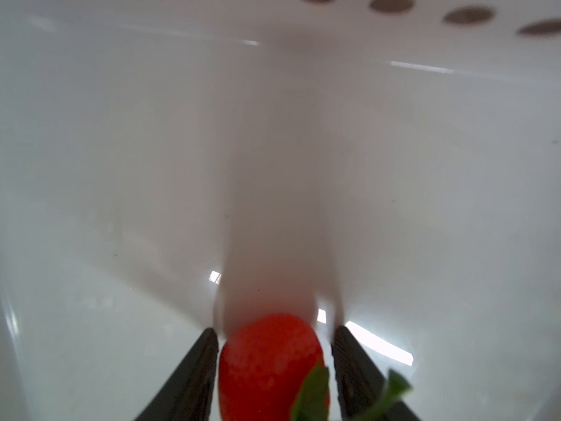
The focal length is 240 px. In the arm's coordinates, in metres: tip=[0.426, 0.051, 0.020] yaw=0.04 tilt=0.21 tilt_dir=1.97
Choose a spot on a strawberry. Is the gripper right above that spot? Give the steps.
Strawberry: at (267, 364)
Going straight down, the gripper lands at: (277, 340)
Offset right in the picture ≈ -0.003 m
Offset up in the picture ≈ 0.007 m, ignoring height (the point only appears below the landing spot because of the viewpoint)
Picture right, in the arm's axes = (cos(yaw), sin(yaw)) = (cos(0.04), sin(0.04)) = (0.999, 0.040)
Picture up, in the arm's axes = (-sin(yaw), cos(yaw)) = (-0.040, 0.999)
Move = offset right × picture right + offset up × picture up = -0.003 × (0.999, 0.040) + 0.007 × (-0.040, 0.999) = (-0.003, 0.007) m
Target = tip + move = (0.426, 0.051) + (-0.003, 0.007) = (0.423, 0.058) m
Distance to move = √((-0.003)² + 0.007²) = 0.008 m
Lined up (within 0.02 m)? 0.008 < 0.02, so yes
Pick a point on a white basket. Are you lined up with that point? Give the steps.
White basket: at (92, 182)
Going straight down, the gripper lands at: (277, 340)
Offset right in the picture ≈ -0.066 m
Offset up in the picture ≈ 0.060 m
Picture right, in the arm's axes = (cos(yaw), sin(yaw)) = (cos(0.04), sin(0.04)) = (0.999, 0.040)
Picture up, in the arm's axes = (-sin(yaw), cos(yaw)) = (-0.040, 0.999)
Move = offset right × picture right + offset up × picture up = -0.066 × (0.999, 0.040) + 0.060 × (-0.040, 0.999) = (-0.068, 0.057) m
Target = tip + move = (0.426, 0.051) + (-0.068, 0.057) = (0.358, 0.108) m
Distance to move = √((-0.068)² + 0.057²) = 0.089 m
Lined up (within 0.02 m)? 0.089 ≥ 0.02, so no
